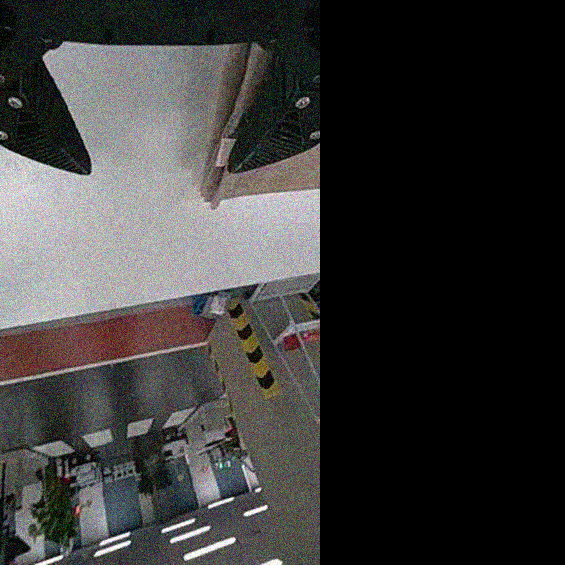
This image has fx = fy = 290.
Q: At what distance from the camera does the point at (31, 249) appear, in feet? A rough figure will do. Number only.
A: 1
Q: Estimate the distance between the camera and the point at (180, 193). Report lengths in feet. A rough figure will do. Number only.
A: 1
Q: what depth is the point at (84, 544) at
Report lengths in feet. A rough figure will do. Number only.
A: 38
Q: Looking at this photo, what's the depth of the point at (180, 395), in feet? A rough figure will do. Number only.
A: 17
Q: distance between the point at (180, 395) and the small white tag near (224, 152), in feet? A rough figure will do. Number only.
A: 17
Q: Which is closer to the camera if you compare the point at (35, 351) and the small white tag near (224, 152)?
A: small white tag near (224, 152)
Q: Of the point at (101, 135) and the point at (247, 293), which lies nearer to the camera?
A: point at (101, 135)
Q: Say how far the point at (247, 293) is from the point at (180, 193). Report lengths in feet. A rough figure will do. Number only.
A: 7
